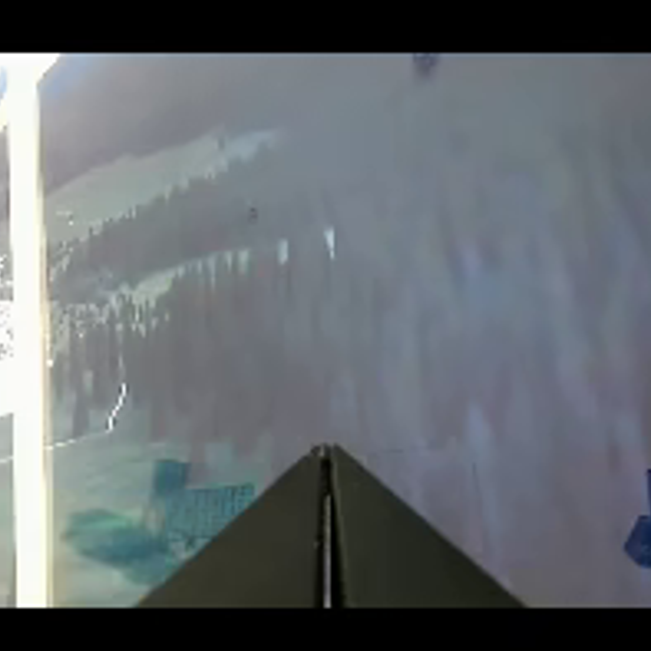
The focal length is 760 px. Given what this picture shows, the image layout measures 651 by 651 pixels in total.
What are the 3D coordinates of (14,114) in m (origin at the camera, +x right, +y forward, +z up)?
(-0.243, 0.590, 0.166)

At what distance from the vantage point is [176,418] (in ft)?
1.537

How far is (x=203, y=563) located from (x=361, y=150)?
370 mm

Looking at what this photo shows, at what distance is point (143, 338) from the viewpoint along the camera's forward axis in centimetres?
49.3

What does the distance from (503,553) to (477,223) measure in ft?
0.559

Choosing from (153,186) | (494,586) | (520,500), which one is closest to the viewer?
(494,586)

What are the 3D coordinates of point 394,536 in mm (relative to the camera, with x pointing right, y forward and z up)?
(11, 123, -35)

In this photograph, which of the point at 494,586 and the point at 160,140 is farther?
the point at 160,140

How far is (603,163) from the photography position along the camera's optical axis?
38.6 centimetres

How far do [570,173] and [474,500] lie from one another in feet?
0.559

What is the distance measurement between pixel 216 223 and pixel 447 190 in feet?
0.497

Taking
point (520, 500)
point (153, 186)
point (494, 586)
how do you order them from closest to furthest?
point (494, 586) → point (520, 500) → point (153, 186)

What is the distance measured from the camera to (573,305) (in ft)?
1.237

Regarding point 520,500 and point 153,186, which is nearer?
point 520,500

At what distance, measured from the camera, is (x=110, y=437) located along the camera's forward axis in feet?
1.603

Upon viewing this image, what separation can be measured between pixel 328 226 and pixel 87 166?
0.206 metres

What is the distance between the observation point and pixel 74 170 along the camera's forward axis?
551 millimetres

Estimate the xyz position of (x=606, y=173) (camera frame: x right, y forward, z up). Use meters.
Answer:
(0.136, 0.384, 0.073)

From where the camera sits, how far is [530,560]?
1.213 ft

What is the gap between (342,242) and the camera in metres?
0.445

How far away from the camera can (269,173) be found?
0.479 m

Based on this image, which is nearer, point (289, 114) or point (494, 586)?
point (494, 586)

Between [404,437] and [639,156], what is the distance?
17.7 cm
